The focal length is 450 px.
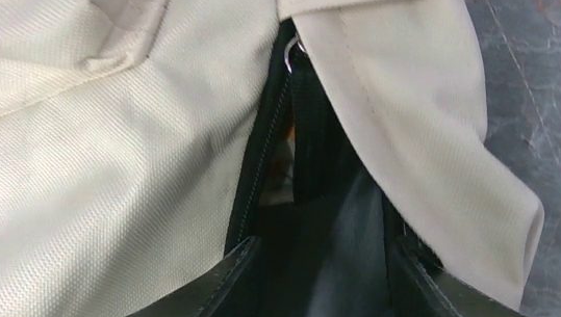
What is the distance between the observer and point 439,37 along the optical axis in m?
0.133

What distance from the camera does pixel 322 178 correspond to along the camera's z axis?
0.152 metres

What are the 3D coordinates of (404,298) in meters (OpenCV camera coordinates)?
(0.033, 0.037, 0.113)

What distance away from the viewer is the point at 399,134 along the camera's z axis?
0.125m

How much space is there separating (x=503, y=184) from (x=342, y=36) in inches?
2.44

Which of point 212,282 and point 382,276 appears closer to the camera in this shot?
point 212,282

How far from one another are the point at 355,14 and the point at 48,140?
3.82 inches

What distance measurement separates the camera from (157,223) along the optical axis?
12.6cm

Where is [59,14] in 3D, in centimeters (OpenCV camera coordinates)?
(-5.2, -3.4, 11.8)

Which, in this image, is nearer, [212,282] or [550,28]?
[212,282]

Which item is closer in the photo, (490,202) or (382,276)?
(490,202)

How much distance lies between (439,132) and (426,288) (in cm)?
4.7

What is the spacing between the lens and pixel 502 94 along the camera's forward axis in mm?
190

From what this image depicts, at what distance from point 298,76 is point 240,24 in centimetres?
2.2

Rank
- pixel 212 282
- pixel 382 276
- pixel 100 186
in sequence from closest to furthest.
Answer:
pixel 212 282 → pixel 100 186 → pixel 382 276

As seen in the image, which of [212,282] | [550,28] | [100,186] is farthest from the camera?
[550,28]

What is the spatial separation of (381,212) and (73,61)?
0.344 ft

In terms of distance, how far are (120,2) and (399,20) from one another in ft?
0.252

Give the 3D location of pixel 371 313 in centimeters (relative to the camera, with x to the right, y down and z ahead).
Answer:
(3.2, 5.4, 15.2)

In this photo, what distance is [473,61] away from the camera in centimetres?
13.2

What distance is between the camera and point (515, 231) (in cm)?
11.7

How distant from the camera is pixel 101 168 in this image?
0.128m

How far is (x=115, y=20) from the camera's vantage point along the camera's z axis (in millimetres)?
125
